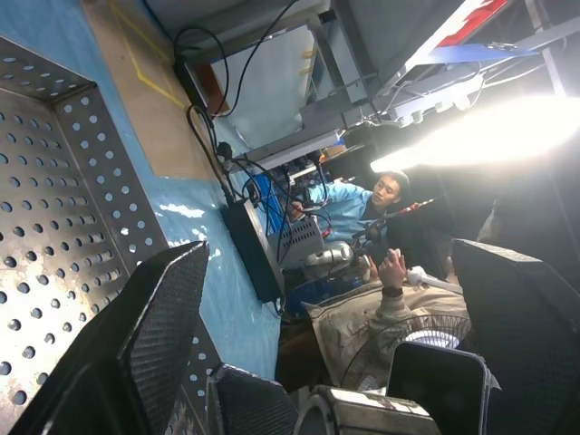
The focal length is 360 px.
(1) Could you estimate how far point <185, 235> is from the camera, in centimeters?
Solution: 43.8 cm
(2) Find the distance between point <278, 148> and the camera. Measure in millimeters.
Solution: 826 mm
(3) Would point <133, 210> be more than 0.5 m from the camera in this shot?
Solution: no
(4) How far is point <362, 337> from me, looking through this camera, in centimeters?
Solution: 105.6 cm
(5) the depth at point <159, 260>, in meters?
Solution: 0.083 m
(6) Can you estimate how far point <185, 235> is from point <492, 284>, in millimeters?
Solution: 397 mm
